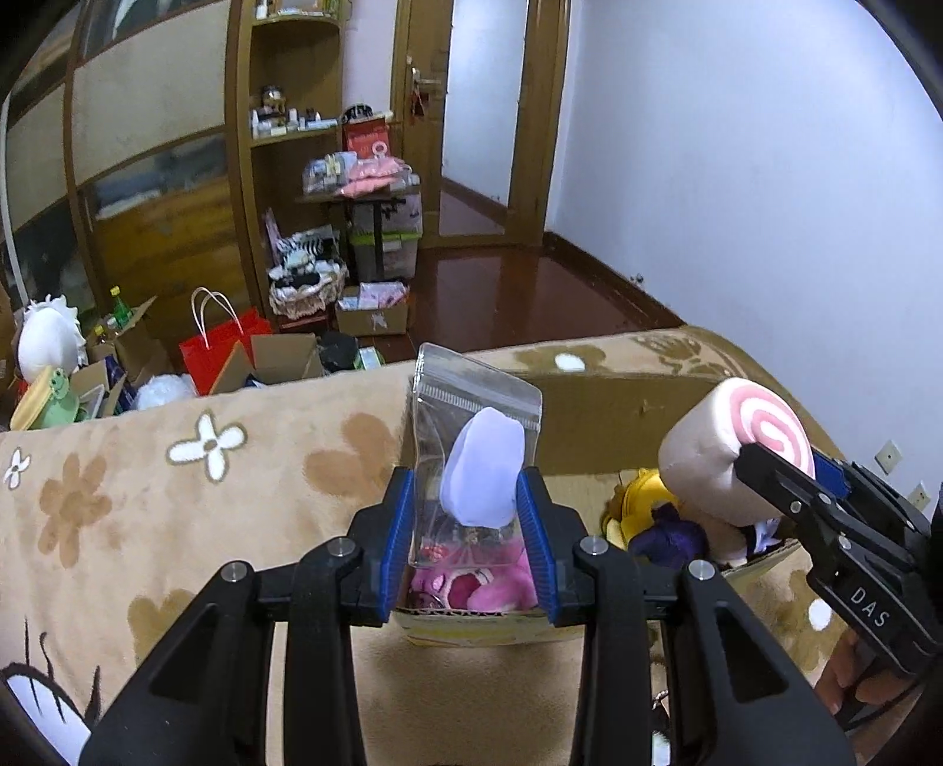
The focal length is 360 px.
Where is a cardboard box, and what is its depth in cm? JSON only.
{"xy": [358, 323], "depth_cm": 115.1}
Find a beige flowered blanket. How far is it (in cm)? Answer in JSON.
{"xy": [240, 477], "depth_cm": 27.4}
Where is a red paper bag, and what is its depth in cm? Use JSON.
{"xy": [207, 349], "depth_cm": 65.1}
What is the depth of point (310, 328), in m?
1.114
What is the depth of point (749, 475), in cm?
11.5
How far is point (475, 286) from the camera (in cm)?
162.1
